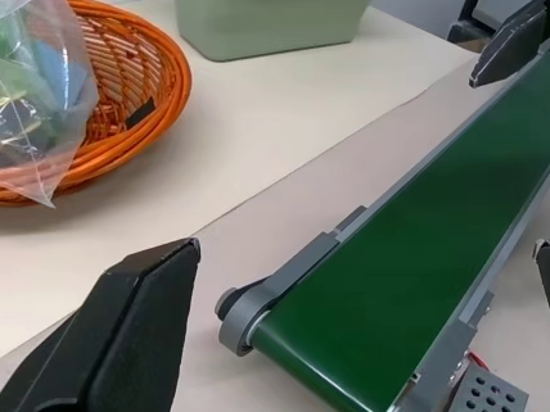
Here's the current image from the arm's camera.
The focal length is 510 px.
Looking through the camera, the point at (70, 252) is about 33.3 centimeters away.
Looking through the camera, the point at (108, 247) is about 34.1 centimeters away.
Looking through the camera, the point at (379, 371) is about 21.3 centimeters away.
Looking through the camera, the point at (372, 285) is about 24.7 centimeters away.
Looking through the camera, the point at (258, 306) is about 23.7 centimeters away.
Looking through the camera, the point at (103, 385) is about 6.2 centimeters away.
